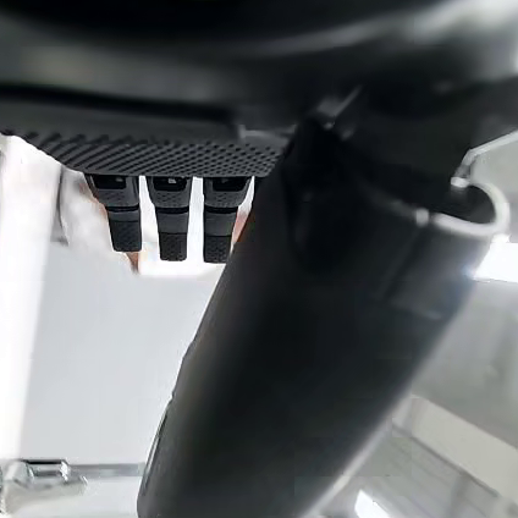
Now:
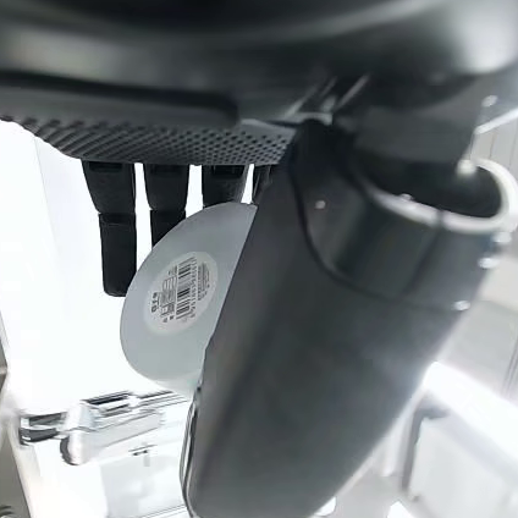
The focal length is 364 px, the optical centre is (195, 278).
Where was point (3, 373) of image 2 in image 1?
out of view
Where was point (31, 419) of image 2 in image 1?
out of view
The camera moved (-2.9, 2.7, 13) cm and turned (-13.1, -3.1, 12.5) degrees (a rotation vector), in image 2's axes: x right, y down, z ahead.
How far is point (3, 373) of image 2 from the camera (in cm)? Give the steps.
In image 1: out of view, so can't triangulate
Depth ≈ 39.6 cm
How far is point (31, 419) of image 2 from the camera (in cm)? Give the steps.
In image 1: out of view, so can't triangulate
Depth ≈ 41.2 cm
